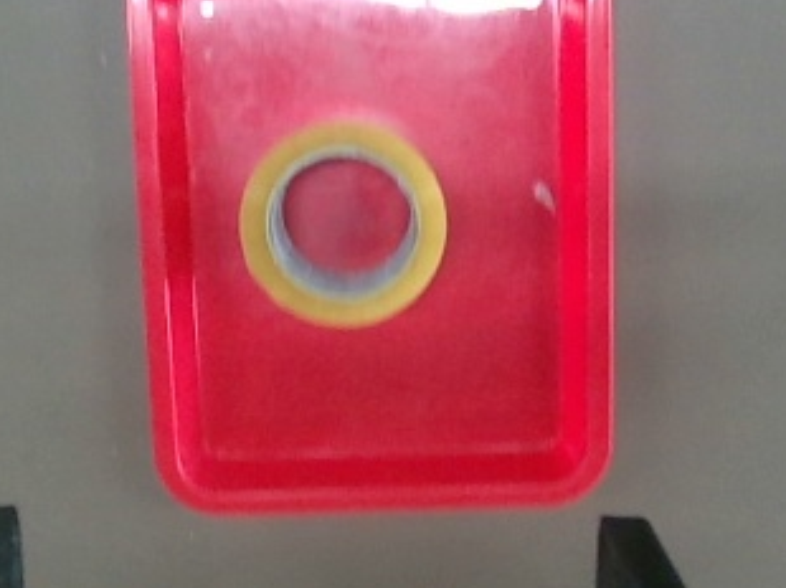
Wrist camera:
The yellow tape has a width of 11.1 cm.
